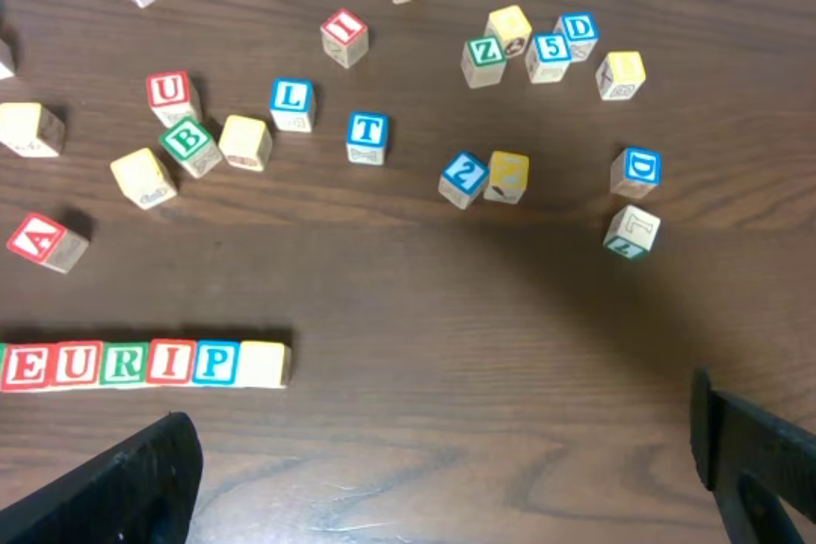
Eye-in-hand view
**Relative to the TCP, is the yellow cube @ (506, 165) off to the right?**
Yes.

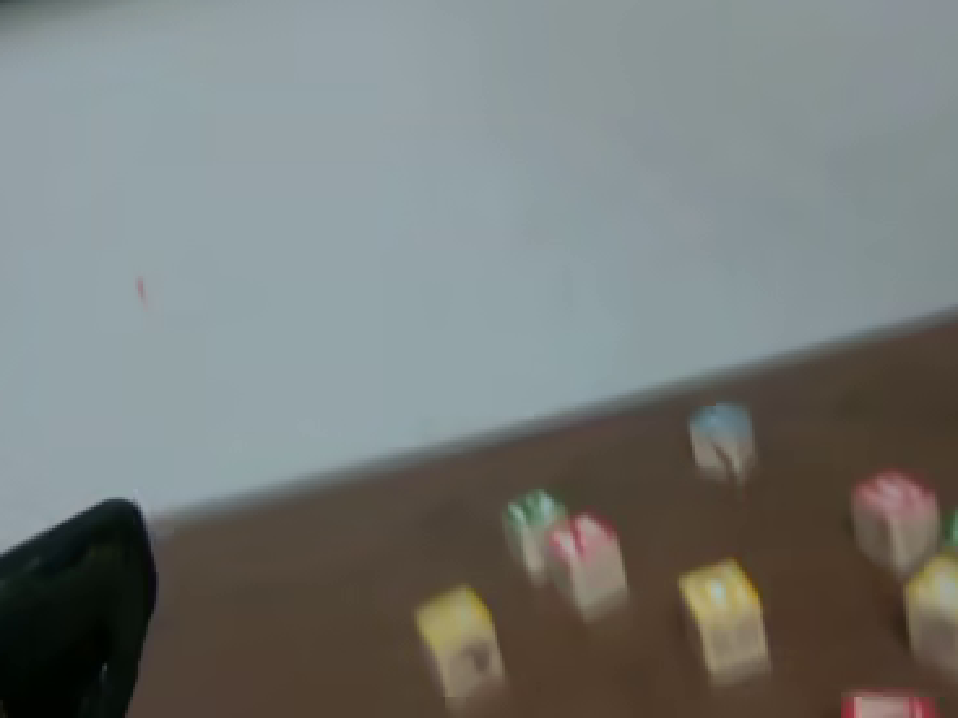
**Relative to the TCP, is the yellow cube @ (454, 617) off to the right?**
No.

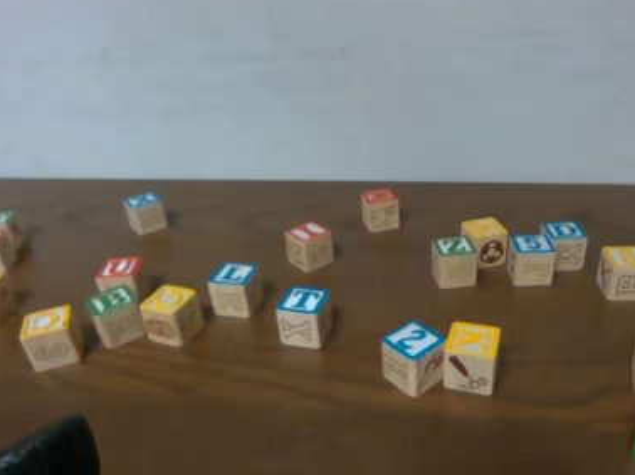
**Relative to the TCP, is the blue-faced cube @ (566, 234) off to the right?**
Yes.

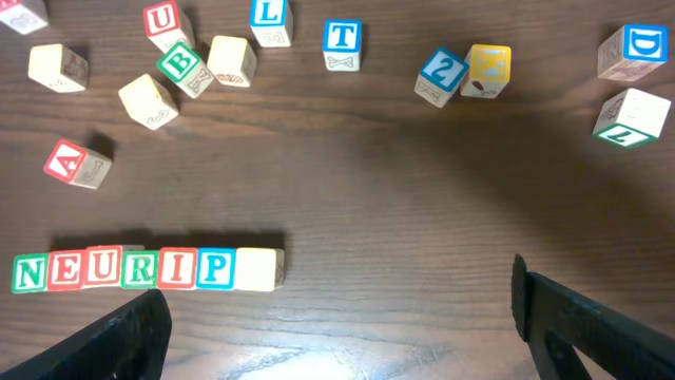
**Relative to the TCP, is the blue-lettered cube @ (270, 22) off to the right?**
No.

